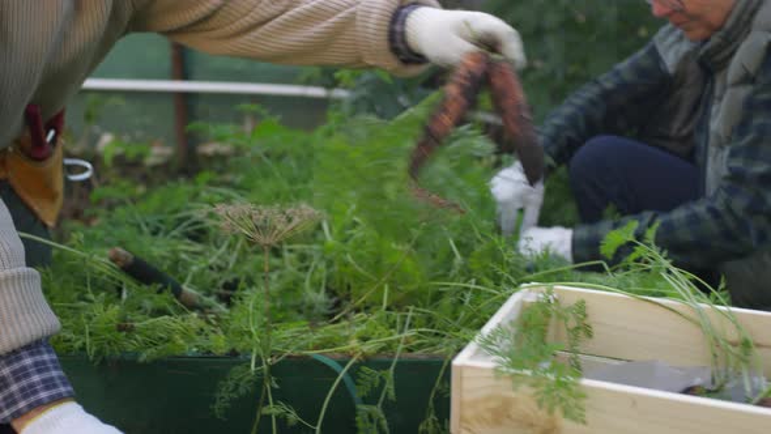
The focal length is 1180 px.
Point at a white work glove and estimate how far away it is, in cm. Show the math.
Position in the image: (460, 35)
Opposite edges: (405, 29), (522, 43)
Size in the image = sqrt((522 - 405)^2 + (43 - 29)^2) = 118 px
Physical size: about 15.7 cm
Distance = focal length * physical size / size in the image = 1180 * 15.7 / 118 = 157.0 cm
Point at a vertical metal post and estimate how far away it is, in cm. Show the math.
Position in the image: (180, 113)
Opposite edges: (174, 42), (184, 171)
Size in the image = sqrt((184 - 174)^2 + (171 - 42)^2) = 129 px
Physical size: about 38.5 cm
Distance = focal length * physical size / size in the image = 1180 * 38.5 / 129 = 352.2 cm
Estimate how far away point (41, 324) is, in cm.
133.6
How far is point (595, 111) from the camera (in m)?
2.257
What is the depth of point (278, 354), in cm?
159.3
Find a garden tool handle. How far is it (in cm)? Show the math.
Position in the image: (160, 279)
Opposite edges: (110, 252), (220, 311)
Size in the image = sqrt((220 - 110)^2 + (311 - 252)^2) = 125 px
Physical size: about 18.6 cm
Distance = focal length * physical size / size in the image = 1180 * 18.6 / 125 = 175.6 cm
